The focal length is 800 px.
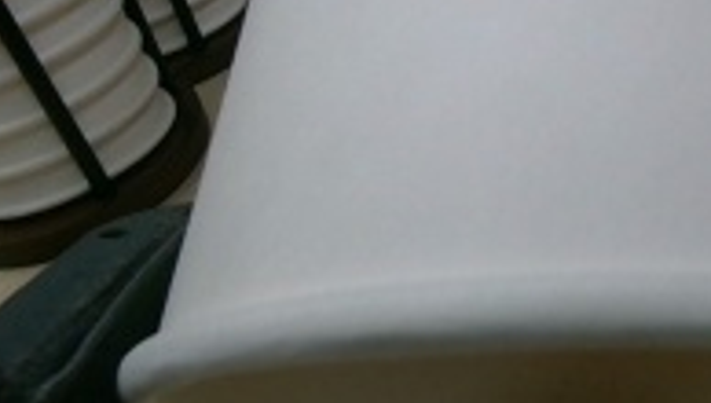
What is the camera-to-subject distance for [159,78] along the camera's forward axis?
1.042ft

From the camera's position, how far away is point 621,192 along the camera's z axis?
48 mm

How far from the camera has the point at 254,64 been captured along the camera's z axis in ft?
0.231

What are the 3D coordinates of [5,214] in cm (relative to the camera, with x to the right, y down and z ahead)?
(-11.7, 0.4, 29.3)

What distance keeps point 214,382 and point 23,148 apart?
0.239m

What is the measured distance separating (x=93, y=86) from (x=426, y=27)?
0.241 meters

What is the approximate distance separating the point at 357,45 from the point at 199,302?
23 mm

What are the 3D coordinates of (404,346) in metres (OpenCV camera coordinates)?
(0.003, 0.009, 0.050)

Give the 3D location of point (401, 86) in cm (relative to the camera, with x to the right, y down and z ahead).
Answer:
(0.3, -0.8, 5.7)

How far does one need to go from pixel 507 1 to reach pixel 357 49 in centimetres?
1.2

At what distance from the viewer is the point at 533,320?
4.6cm

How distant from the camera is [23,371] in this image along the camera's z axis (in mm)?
69

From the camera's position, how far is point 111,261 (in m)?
0.084

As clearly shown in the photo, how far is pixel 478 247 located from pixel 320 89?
0.020 meters

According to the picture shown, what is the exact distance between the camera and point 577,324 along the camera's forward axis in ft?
0.150

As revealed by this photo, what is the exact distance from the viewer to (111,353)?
3.00 inches

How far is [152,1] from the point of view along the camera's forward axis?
1.151 feet

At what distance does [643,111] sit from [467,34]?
0.54 inches
